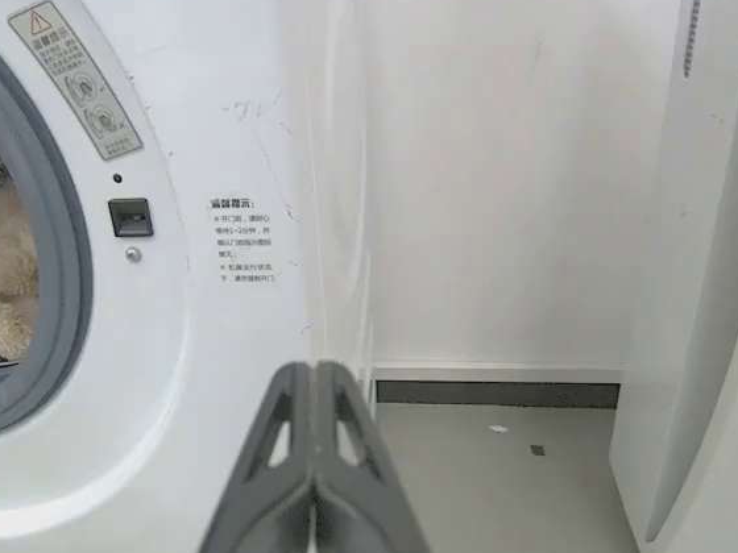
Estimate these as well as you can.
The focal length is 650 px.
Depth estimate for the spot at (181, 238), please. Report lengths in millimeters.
357
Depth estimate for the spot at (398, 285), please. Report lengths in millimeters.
915
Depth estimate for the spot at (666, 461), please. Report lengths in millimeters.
627
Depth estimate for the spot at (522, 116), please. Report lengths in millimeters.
804
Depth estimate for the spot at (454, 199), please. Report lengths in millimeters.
856
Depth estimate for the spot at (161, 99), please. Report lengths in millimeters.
309
